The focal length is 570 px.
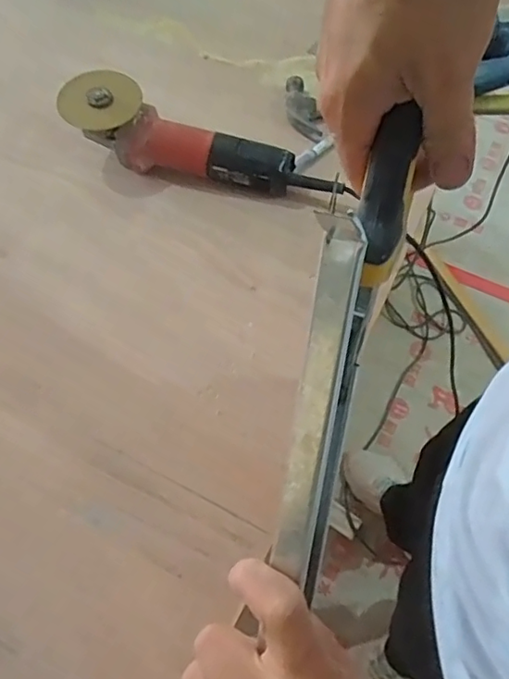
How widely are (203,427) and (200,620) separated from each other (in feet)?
0.555

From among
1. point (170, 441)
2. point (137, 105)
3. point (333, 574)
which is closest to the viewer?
point (170, 441)

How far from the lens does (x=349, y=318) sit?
240 mm

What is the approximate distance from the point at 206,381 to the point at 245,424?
6.2cm

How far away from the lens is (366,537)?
124.8 cm

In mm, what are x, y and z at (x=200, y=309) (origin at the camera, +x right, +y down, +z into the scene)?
(-59, -34, 642)

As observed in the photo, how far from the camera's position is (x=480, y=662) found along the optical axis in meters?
0.366

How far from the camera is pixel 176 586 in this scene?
0.526m

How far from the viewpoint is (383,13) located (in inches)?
7.91

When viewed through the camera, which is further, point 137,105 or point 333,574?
point 333,574

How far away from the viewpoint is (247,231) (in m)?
0.682

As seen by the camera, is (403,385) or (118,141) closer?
(118,141)

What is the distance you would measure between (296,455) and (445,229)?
1468 mm

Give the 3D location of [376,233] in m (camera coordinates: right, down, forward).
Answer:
(0.055, -0.048, 0.254)

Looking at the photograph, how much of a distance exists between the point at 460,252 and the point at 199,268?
42.69 inches

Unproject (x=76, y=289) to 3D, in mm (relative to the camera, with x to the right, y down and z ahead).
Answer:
(-199, -58, 656)

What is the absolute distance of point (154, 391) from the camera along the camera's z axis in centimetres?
60.3

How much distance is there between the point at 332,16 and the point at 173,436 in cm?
44.1

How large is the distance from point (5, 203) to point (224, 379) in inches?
14.48

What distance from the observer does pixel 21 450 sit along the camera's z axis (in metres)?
0.582

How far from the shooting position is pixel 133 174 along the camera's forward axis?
71.8 centimetres

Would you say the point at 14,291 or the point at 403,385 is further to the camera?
the point at 403,385

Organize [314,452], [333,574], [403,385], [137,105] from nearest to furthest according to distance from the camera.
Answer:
[314,452], [137,105], [333,574], [403,385]
